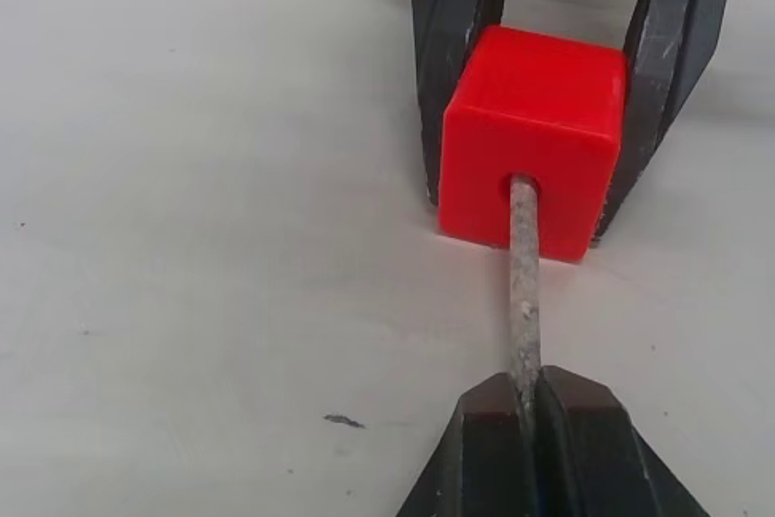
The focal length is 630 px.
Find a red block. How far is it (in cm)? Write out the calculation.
Position in the image: (538, 104)
Opposite edges: (444, 125), (614, 160)
Size in the image = √((614 - 444)² + (160 - 125)²) = 174 px
True size ≈ 2.9 cm
Depth = focal length × true size / size in the image = 630 × 2.9 / 174 = 10.5 cm
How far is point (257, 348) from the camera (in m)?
0.107
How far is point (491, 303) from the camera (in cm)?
11.5
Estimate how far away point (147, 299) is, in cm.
11.1
